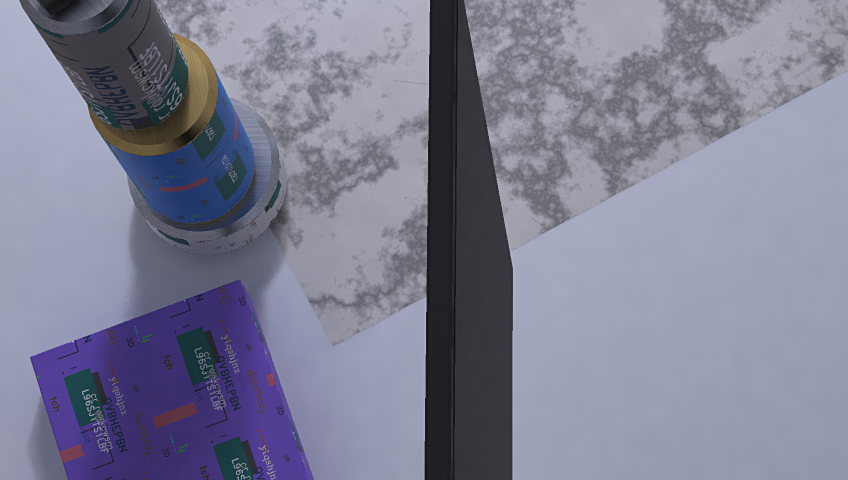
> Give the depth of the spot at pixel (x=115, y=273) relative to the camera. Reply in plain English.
The image puts the spot at pixel (x=115, y=273) at a depth of 1.25 m.
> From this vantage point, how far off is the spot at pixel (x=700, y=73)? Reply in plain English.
Looking through the camera, the spot at pixel (x=700, y=73) is about 1.25 m away.
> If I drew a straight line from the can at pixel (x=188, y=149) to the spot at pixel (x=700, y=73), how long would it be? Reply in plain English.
A straight line from the can at pixel (x=188, y=149) to the spot at pixel (x=700, y=73) would be 0.31 m long.
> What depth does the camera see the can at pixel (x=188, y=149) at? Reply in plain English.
The range from the camera to the can at pixel (x=188, y=149) is 1.11 m.
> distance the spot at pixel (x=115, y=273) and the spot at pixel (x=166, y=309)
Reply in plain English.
Measured in 3D, the distance from the spot at pixel (x=115, y=273) to the spot at pixel (x=166, y=309) is 0.06 m.
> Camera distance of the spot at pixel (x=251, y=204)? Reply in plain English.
From the lens, the spot at pixel (x=251, y=204) is about 1.21 m away.
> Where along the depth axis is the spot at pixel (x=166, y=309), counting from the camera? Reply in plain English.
From the lens, the spot at pixel (x=166, y=309) is about 1.20 m away.
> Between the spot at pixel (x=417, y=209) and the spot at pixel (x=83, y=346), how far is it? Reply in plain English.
The real-world distance between the spot at pixel (x=83, y=346) and the spot at pixel (x=417, y=209) is approximately 0.20 m.
